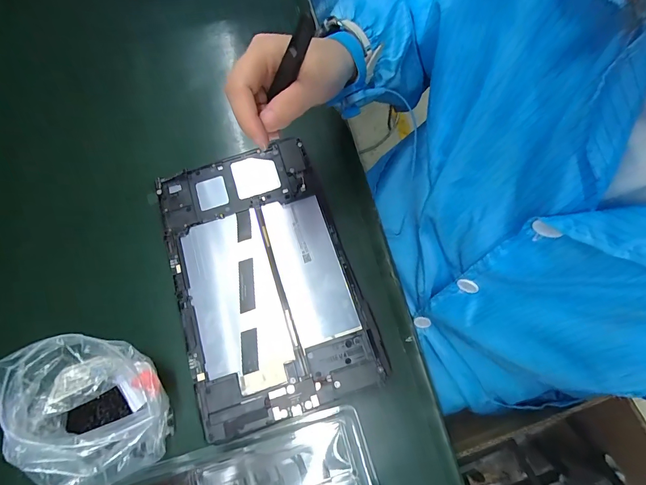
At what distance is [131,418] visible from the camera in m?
0.27

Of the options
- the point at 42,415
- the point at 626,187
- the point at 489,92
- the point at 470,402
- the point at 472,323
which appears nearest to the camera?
the point at 626,187

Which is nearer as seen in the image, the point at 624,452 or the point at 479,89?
the point at 479,89

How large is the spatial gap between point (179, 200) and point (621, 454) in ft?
2.27

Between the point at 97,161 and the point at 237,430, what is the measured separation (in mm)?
574

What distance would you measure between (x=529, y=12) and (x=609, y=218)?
0.12 metres

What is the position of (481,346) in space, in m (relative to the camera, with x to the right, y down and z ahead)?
(0.151, 0.099, 0.331)

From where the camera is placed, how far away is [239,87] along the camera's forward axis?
0.21 meters

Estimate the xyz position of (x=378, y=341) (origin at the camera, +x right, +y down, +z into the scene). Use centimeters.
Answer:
(4.6, 8.2, 28.8)

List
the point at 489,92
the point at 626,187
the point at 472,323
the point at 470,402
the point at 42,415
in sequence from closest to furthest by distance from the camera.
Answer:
the point at 626,187 → the point at 489,92 → the point at 42,415 → the point at 472,323 → the point at 470,402

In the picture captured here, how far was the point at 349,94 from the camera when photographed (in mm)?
285

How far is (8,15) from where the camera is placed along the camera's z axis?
44.9 centimetres

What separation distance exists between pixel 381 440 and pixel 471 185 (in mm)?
217

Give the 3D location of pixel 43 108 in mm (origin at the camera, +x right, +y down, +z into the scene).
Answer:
(-431, -207, 535)

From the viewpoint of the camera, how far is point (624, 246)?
190 mm

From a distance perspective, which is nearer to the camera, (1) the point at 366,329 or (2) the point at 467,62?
(2) the point at 467,62

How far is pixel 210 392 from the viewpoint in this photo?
0.28 m

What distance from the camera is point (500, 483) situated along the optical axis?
57.0cm

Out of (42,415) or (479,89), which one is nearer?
(479,89)

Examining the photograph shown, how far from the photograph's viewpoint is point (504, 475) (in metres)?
0.57

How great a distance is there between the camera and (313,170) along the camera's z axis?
33.8 cm

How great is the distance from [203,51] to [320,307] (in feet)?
1.12

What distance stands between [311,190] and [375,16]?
157 millimetres
